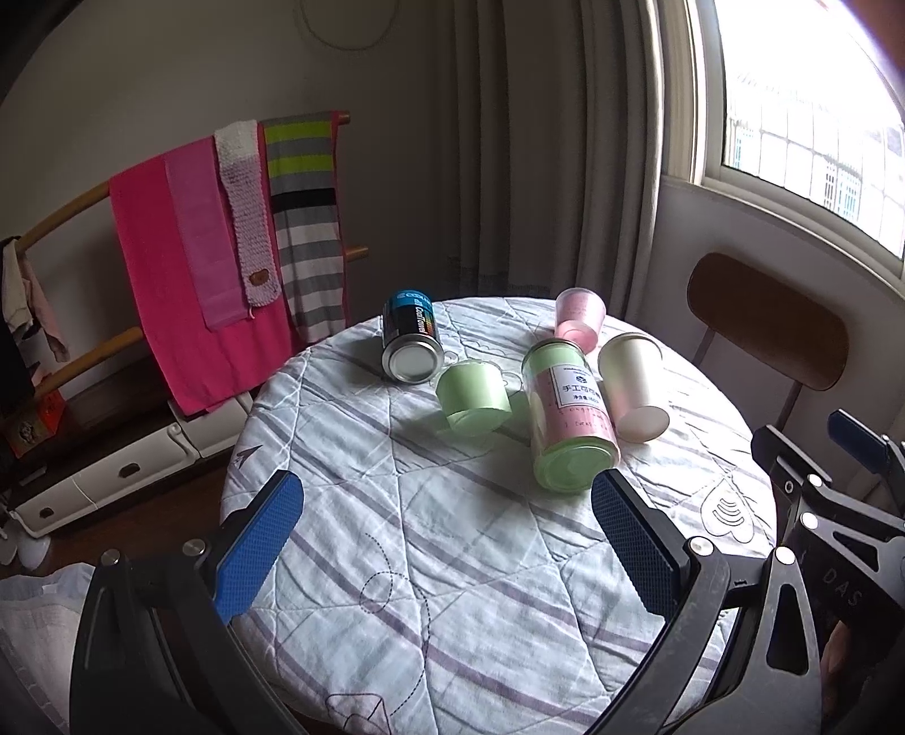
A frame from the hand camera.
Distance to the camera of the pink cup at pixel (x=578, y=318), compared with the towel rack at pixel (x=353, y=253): closer.
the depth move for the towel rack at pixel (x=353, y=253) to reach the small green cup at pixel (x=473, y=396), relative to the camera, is closer
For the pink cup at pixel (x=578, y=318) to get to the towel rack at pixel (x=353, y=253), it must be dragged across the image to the left.
